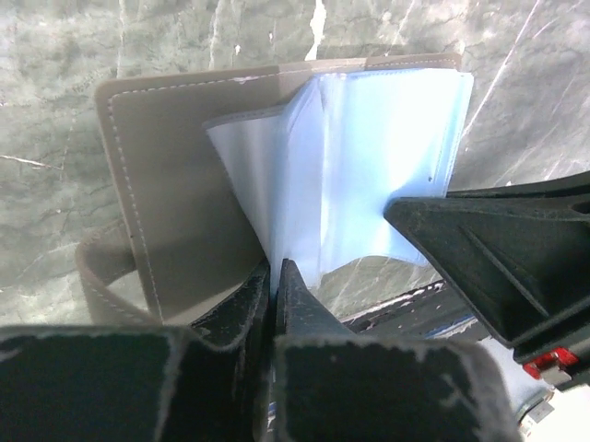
the surface at (536, 153) observed depth: 25.5 cm
the surface at (371, 64) → the surface at (91, 92) length: 10.8 cm
estimated depth of the surface at (91, 92): 11.2 cm
the surface at (441, 24) depth (from camera): 16.2 cm
the surface at (99, 156) vs the surface at (371, 64) nearer: the surface at (99, 156)
